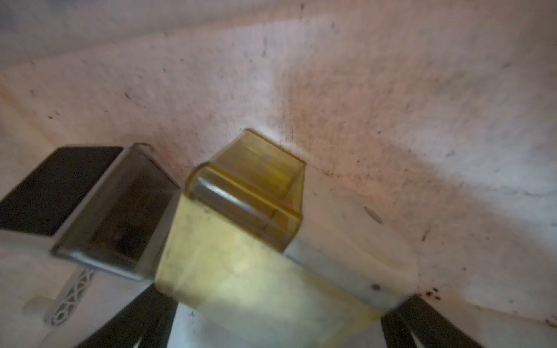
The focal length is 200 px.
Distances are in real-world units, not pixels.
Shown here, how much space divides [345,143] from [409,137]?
0.082ft

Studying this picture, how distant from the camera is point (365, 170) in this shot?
9.4 cm

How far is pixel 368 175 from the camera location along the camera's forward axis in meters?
0.094

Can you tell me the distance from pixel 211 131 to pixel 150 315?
7.8 cm

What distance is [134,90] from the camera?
10.1cm

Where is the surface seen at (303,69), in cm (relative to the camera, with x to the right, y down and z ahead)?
(1.1, -3.8, 7.7)

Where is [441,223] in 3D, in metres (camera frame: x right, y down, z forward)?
(0.083, 0.024, 0.097)

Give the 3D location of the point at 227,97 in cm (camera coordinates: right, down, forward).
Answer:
(-2.3, -3.3, 9.1)

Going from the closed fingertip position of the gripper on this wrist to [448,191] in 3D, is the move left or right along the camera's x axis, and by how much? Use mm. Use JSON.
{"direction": "right", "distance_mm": 78}

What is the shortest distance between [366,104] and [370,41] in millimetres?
21

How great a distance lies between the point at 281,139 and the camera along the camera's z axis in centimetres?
9.6

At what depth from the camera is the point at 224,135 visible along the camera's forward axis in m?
0.103

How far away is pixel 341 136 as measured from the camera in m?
0.088

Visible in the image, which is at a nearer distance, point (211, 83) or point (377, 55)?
point (377, 55)

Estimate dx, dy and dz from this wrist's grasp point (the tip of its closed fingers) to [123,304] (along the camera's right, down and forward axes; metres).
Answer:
(-0.106, 0.035, 0.039)

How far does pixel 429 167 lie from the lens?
8.5 centimetres

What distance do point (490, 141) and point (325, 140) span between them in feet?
0.199

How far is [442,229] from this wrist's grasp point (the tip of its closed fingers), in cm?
8.7

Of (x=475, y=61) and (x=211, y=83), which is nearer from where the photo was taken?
(x=475, y=61)

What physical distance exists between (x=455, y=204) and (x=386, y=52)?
0.240 feet

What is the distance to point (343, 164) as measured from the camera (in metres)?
0.095

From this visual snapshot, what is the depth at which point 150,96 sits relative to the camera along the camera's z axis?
10.0 cm

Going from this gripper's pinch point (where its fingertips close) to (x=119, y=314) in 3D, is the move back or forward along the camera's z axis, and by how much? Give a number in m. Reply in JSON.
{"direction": "back", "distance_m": 0.028}
